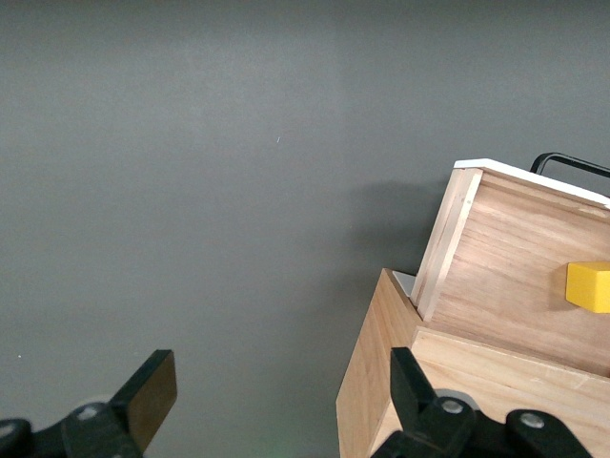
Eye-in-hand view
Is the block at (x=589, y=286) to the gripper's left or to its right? I'd say right.
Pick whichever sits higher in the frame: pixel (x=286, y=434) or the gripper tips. The gripper tips are higher in the frame.
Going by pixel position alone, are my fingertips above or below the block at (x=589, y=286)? In the image, the fingertips are below the block at (x=589, y=286).
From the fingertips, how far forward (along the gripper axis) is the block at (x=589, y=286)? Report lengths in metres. 0.251 m or so.
